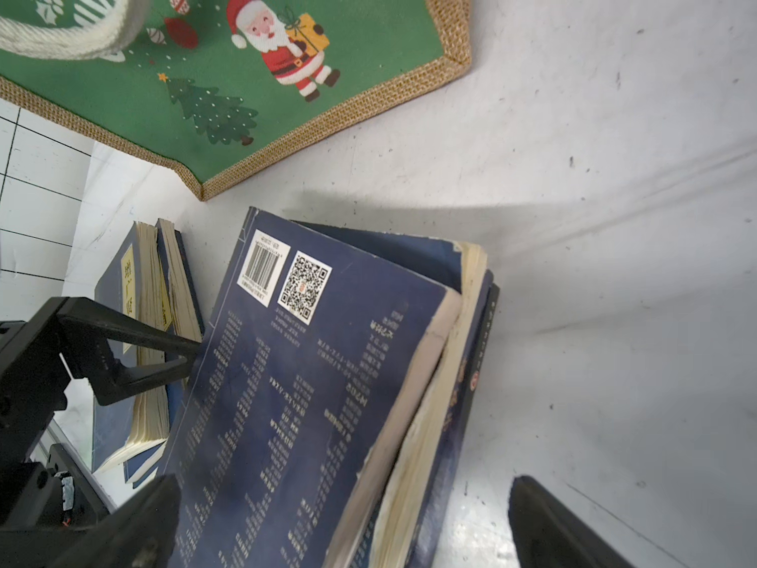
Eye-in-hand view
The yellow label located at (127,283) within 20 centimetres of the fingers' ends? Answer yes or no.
no
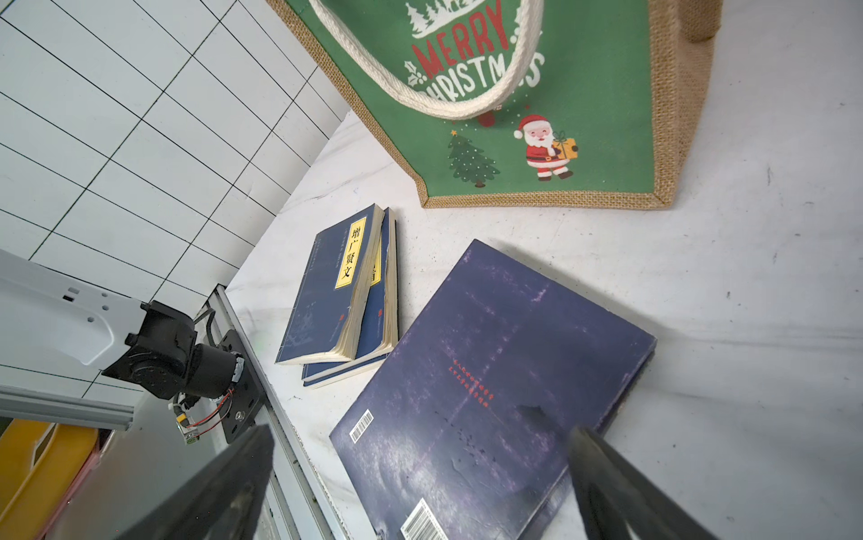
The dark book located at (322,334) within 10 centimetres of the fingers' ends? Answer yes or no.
no
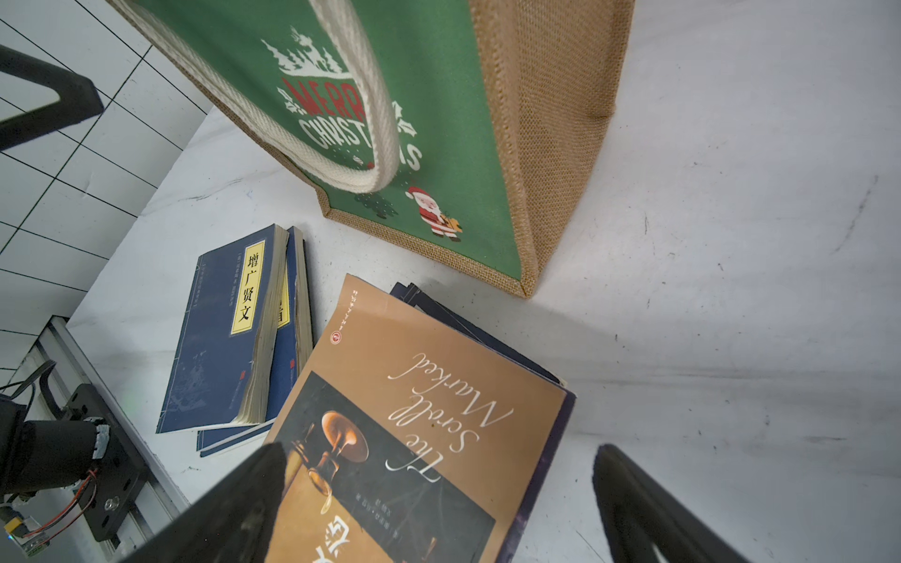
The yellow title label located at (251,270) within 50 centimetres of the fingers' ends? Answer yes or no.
yes
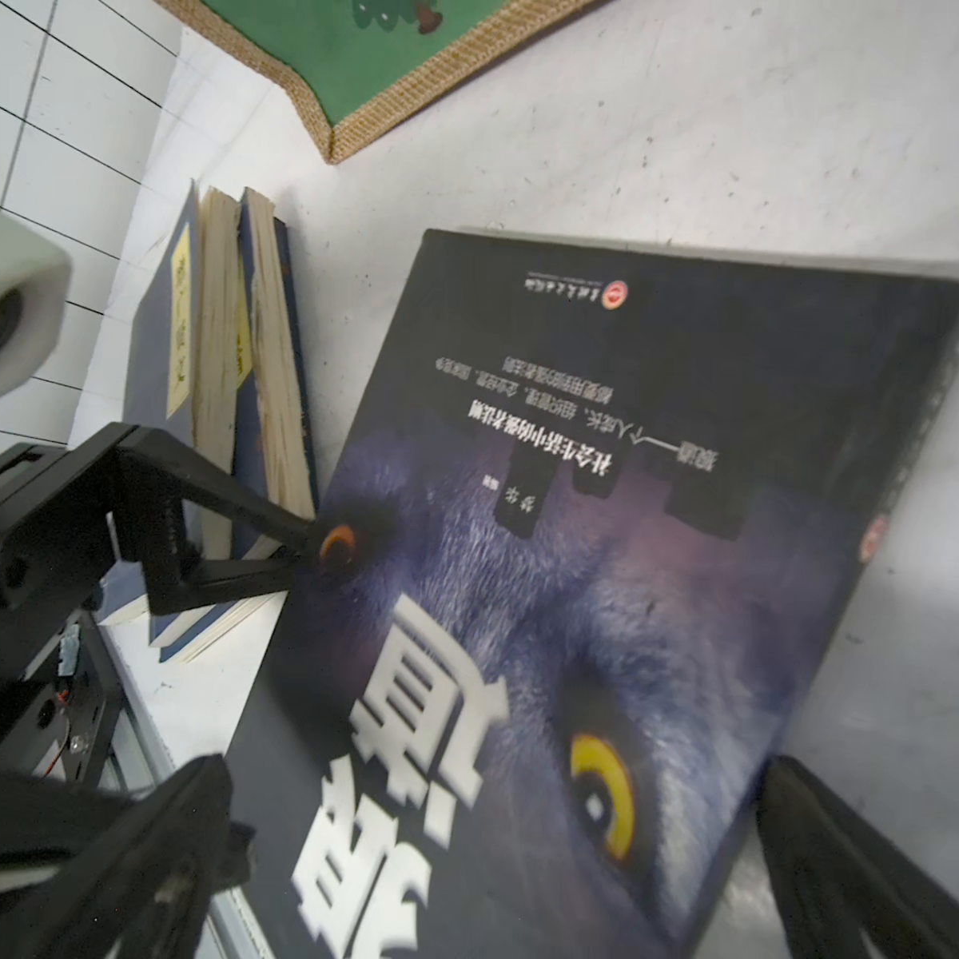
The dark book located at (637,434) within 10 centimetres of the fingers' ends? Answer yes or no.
yes
